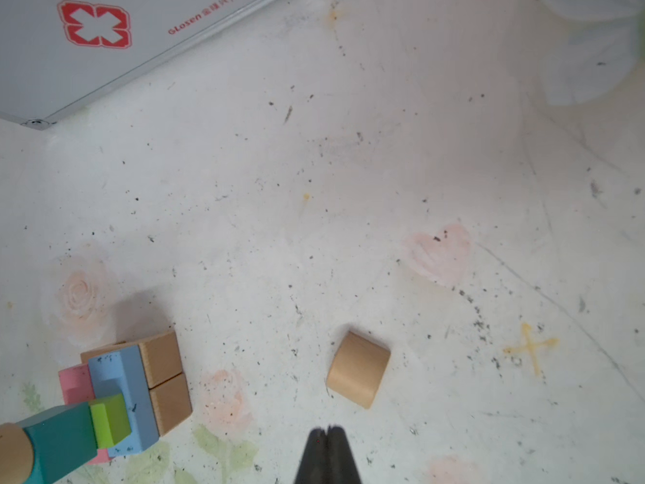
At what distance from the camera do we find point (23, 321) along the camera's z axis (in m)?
0.292

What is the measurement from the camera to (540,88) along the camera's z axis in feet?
0.558

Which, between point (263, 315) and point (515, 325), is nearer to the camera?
point (515, 325)

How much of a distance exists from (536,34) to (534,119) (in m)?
0.040

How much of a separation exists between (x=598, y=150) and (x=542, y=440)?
0.470ft

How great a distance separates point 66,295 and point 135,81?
17.3cm

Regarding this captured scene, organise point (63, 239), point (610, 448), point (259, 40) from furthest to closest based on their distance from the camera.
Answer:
point (63, 239), point (259, 40), point (610, 448)

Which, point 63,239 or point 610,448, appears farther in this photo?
point 63,239

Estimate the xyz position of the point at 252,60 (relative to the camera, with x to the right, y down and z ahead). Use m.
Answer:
(-0.046, -0.110, 0.221)

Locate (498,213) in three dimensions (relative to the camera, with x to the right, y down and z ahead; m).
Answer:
(0.095, -0.014, 0.176)

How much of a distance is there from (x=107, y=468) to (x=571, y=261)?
361 millimetres

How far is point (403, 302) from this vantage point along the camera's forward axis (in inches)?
7.51

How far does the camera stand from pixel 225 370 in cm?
22.8

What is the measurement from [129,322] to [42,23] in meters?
0.184

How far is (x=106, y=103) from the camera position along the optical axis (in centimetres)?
25.9

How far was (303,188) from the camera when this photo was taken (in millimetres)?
210

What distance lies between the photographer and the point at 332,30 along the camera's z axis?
0.669 feet

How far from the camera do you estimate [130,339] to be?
0.254 m

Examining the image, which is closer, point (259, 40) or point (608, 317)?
point (608, 317)

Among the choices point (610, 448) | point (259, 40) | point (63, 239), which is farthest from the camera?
point (63, 239)

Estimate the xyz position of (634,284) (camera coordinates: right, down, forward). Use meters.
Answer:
(0.153, 0.020, 0.157)

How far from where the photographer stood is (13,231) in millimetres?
294

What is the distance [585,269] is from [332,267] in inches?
5.27
